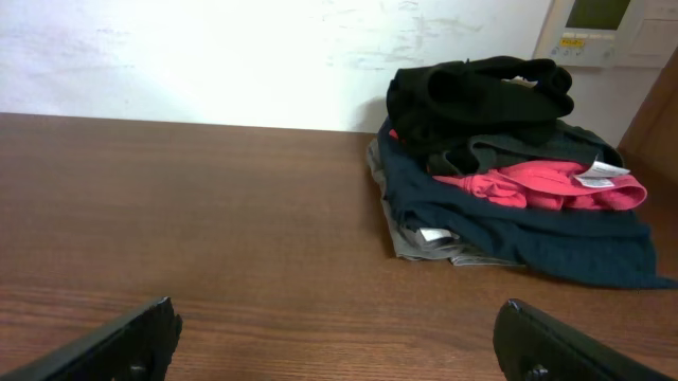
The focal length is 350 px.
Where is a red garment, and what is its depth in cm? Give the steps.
Position in the image: (537, 184)
Edge pixels: (539, 206), (540, 161)
Size in pixels = sqrt((540 - 539)^2 + (206 - 161)^2) = 45 px
Real size: about 4.8 cm
Depth = focal length * real size / size in pixels = 350 * 4.8 / 45 = 37.3 cm
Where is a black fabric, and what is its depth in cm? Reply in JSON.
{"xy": [587, 247], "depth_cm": 32.1}
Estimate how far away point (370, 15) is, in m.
0.519
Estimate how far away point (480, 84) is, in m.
0.357
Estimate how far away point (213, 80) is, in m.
0.575
